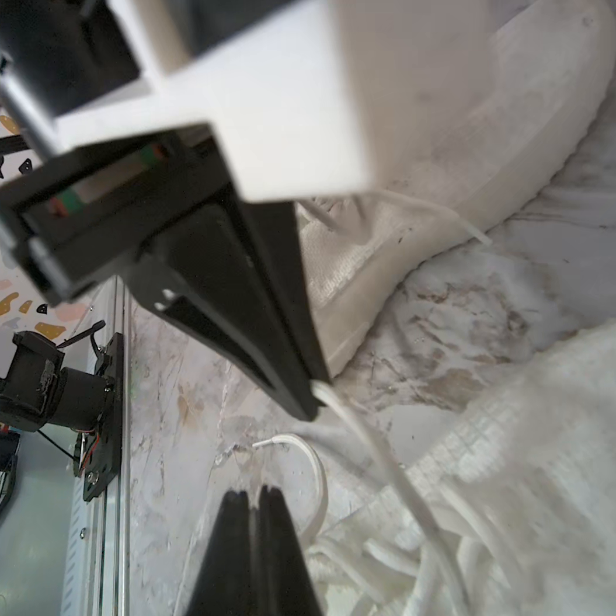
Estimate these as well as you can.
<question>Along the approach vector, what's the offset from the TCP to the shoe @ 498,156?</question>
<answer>12.2 cm more.</answer>
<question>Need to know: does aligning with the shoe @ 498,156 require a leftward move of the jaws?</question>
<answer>Nope</answer>
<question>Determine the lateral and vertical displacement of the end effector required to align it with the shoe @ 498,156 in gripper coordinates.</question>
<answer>Move 10.9 cm right and 5.8 cm up.</answer>
